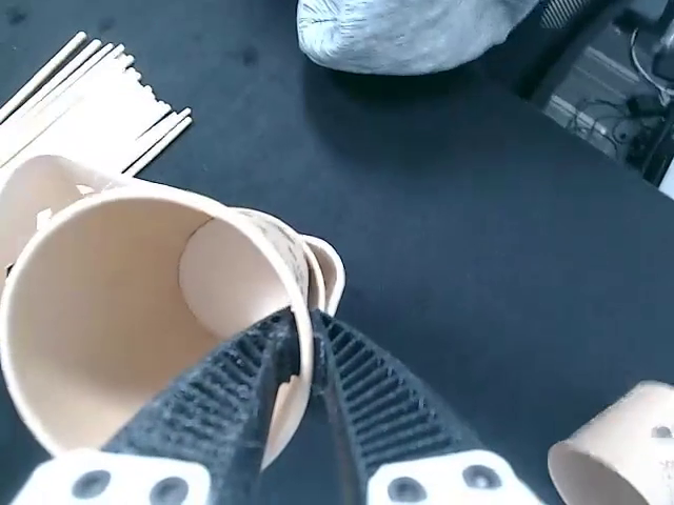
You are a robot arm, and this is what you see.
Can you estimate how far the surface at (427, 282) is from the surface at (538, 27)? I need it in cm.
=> 38.2cm
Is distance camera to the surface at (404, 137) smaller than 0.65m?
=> yes
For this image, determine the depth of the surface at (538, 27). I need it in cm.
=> 56.2cm
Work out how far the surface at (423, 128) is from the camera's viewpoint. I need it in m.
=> 0.419m
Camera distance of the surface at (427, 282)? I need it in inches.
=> 14.6in
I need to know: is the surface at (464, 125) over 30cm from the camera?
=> yes
